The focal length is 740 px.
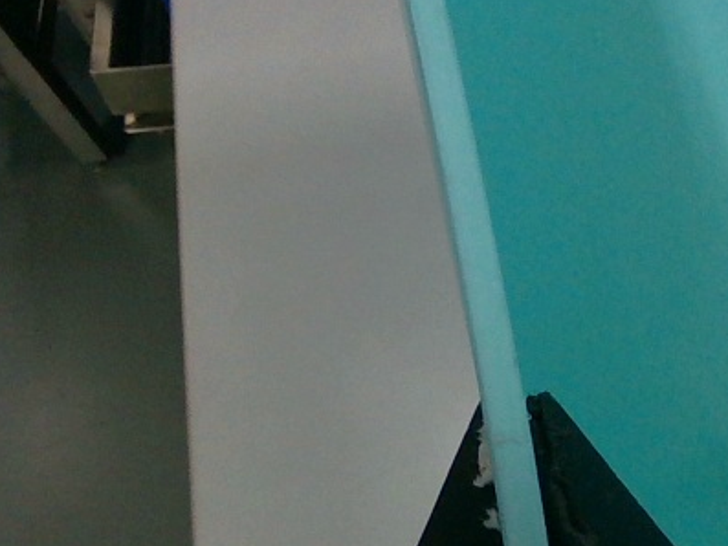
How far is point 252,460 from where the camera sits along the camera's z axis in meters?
0.295

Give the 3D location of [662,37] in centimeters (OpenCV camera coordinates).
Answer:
(7.3, -5.8, 17.1)

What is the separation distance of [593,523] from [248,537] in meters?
0.235

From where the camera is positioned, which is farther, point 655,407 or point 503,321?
point 655,407

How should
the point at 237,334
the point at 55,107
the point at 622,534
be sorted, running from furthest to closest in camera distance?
the point at 55,107, the point at 237,334, the point at 622,534

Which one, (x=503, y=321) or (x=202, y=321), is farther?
(x=202, y=321)

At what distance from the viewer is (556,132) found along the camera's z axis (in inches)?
6.67

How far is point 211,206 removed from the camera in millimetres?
309

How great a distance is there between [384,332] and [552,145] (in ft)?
0.497

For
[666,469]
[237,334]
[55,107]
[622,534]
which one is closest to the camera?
[622,534]

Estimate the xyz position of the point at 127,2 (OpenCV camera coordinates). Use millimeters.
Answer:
(-266, -308, 865)

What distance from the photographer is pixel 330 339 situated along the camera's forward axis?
11.89 inches

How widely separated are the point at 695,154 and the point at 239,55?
20.6cm

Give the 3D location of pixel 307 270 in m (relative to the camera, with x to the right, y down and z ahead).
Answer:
(-0.022, -0.001, 0.306)

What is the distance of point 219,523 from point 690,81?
226mm

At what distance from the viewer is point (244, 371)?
0.991ft

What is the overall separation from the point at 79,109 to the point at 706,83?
41.69 inches

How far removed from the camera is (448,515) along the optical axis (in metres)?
0.071

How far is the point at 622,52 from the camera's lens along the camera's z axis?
0.171m

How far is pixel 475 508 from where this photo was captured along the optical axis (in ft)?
0.235

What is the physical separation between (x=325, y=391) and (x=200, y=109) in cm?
12.6

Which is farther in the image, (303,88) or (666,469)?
(303,88)

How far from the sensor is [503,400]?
0.075m
